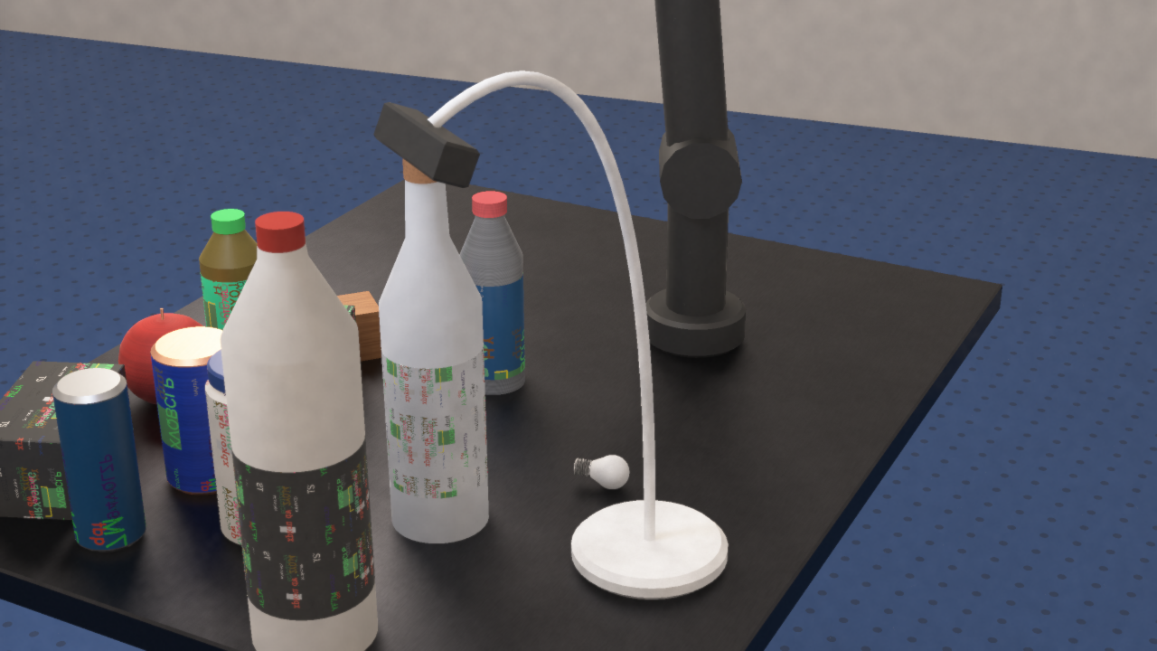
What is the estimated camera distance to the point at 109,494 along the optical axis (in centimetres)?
124.6

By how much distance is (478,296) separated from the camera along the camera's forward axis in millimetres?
1229

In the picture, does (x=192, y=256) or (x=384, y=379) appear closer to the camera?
(x=384, y=379)

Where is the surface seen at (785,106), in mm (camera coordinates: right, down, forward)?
(520, -552, 4217)

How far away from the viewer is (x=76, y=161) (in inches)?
155.74

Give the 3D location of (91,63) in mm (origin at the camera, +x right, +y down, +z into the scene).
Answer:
(-1357, -730, 4671)

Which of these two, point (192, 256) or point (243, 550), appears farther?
point (192, 256)

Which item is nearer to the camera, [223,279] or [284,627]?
[284,627]

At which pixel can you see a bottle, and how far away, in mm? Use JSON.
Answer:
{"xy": [433, 377], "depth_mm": 1218}

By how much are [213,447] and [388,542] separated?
15.1 cm

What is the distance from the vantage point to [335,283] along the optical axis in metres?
1.718

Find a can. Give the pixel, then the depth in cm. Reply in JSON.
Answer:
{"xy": [99, 459], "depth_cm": 123.2}

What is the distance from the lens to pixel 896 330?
1.613 metres

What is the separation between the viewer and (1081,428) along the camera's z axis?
2776mm

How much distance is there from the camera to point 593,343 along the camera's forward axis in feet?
5.219

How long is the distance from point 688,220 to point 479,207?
0.204 meters

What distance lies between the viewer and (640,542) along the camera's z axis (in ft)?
4.090

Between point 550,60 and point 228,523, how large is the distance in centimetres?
324.4

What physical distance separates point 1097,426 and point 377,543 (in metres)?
1.813
